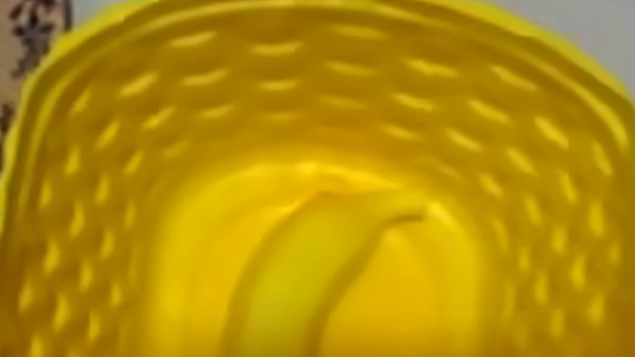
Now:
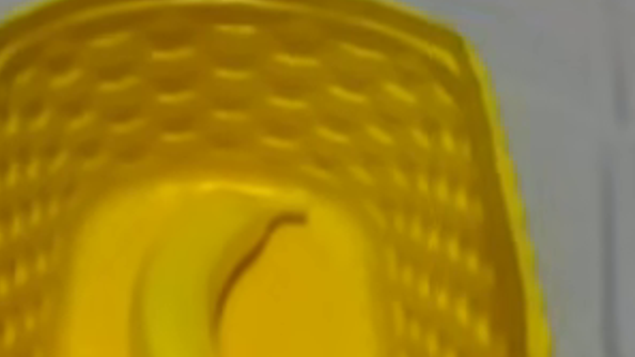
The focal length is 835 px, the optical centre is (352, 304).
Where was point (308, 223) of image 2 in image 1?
[425, 220]
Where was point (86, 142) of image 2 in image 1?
[167, 135]
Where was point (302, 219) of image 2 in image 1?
[419, 217]
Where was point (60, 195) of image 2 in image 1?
[139, 195]
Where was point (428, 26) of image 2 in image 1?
[604, 86]
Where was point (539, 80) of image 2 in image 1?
out of view
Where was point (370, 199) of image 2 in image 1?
[498, 214]
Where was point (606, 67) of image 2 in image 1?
out of view
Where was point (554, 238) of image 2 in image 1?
out of view
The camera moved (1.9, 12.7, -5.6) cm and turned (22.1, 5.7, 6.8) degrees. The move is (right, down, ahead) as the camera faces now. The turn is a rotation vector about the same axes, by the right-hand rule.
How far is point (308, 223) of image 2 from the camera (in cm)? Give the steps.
In image 1: (425, 220)
Lens distortion: small
With the camera's turn undone = (425, 220) rotated by (-22.1, -5.7, -6.8) degrees = (351, 545)
Shift in y = 545 - 223 = 322 px
Pixels from centre = 545 - 304 = 241 px
Depth = (focal length * move down - pixels from centre * move ahead) / shift = (835 * 12.7 - 241 * (-5.6)) / 322 = (10604.5 - (-1349.6)) / 322 = 11954.1 / 322 = 37.1 cm
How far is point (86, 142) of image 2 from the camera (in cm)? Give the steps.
In image 1: (167, 135)
Lens distortion: too large to triangulate
Depth: about 33.2 cm
